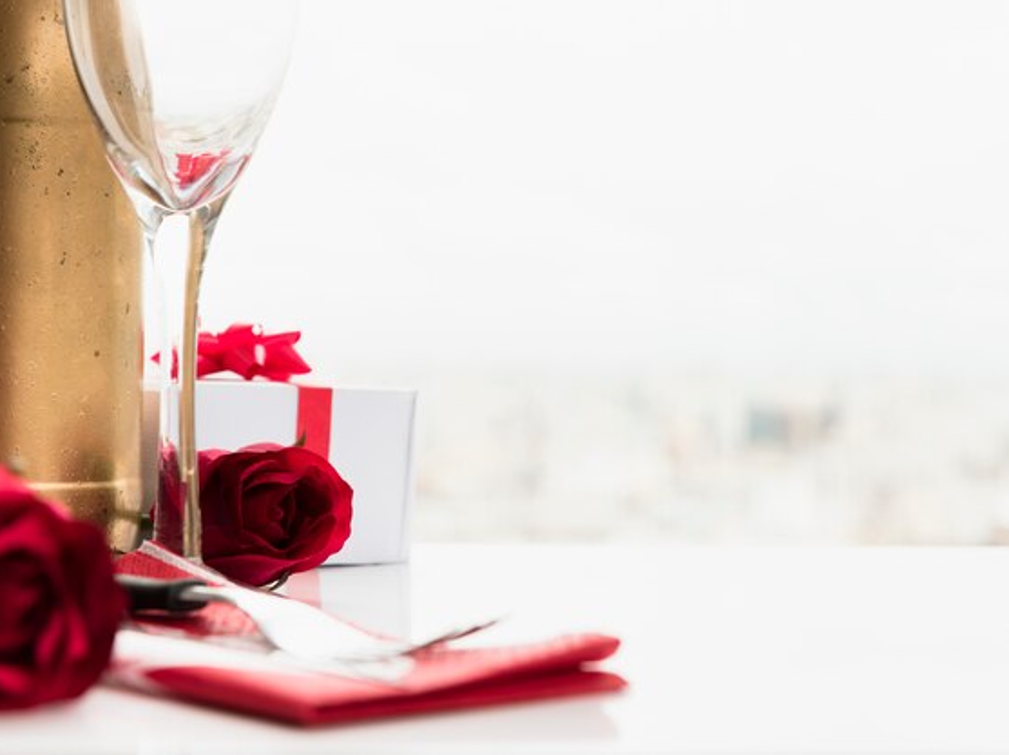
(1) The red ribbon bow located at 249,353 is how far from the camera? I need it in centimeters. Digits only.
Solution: 84.2
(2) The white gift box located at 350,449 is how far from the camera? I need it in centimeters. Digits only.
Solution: 82.2
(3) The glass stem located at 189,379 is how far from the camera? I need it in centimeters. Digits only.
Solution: 65.0
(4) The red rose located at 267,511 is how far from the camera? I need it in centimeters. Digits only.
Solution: 69.8
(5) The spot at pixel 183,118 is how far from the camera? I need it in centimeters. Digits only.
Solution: 63.9
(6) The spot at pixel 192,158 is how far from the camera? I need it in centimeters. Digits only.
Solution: 64.6
